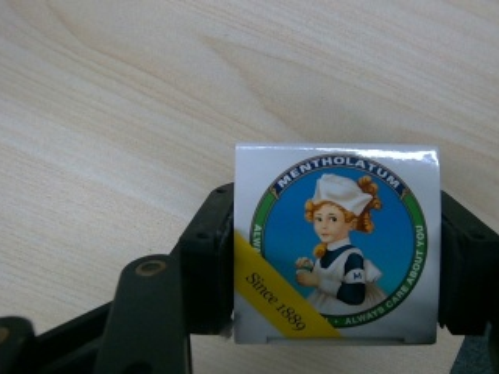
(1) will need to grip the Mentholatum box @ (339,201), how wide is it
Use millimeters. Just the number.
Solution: 47
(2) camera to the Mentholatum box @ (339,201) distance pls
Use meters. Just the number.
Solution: 0.077
